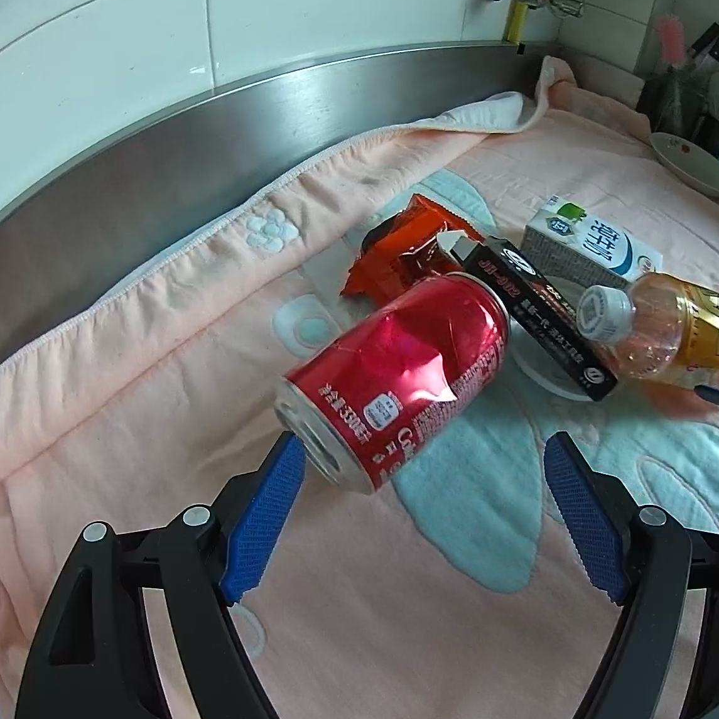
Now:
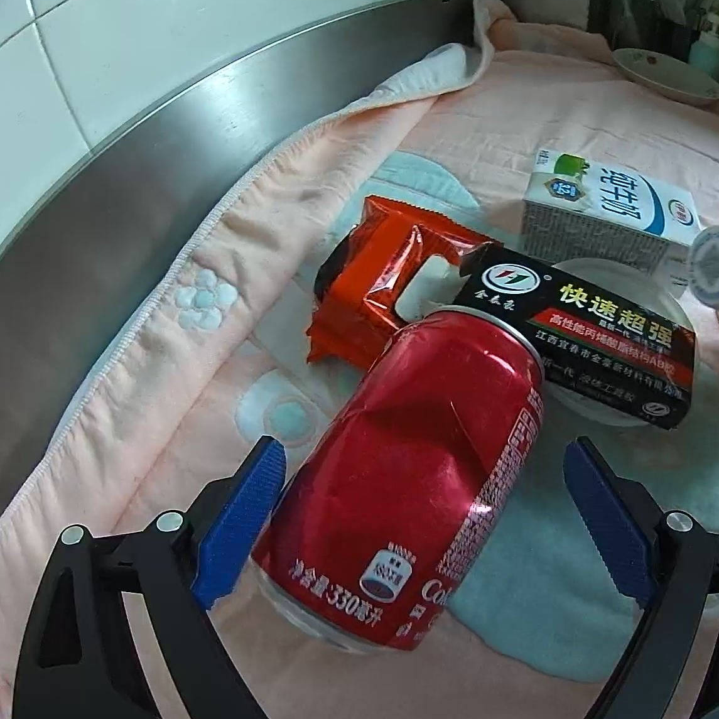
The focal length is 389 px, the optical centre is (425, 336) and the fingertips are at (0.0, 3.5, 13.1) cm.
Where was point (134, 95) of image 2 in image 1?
[258, 57]
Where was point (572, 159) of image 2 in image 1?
[574, 208]
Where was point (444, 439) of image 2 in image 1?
[439, 343]
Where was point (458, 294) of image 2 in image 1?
[468, 266]
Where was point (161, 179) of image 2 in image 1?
[258, 131]
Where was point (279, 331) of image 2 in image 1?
[322, 269]
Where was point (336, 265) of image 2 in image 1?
[381, 233]
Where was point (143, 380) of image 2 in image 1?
[205, 272]
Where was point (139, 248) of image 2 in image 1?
[221, 180]
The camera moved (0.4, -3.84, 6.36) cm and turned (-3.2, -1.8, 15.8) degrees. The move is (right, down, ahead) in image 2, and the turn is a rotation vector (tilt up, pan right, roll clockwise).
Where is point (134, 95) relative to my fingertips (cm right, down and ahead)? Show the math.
Same point in image 1: (258, 57)
Lens distortion: too large to triangulate
Depth by eye ≈ 15.6 cm
Right of the camera ≈ -18.4 cm
Down from the camera ≈ -15.2 cm
Offset = (right, down, depth) − fingertips = (-18.4, -15.2, 15.6) − (0.0, 3.5, 13.1) = (-18.4, -18.7, 2.5) cm
Is that point where the fingertips would close? no
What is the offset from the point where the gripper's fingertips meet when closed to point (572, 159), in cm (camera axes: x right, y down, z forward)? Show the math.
Same point in image 1: (574, 208)
Lens distortion: too large to triangulate
Depth by eye ≈ 20.9 cm
Right of the camera ≈ 9.0 cm
Down from the camera ≈ -10.9 cm
Offset = (right, down, depth) − fingertips = (9.0, -10.9, 20.9) − (0.0, 3.5, 13.1) = (9.0, -14.4, 7.8) cm
Is that point where the fingertips would close? no
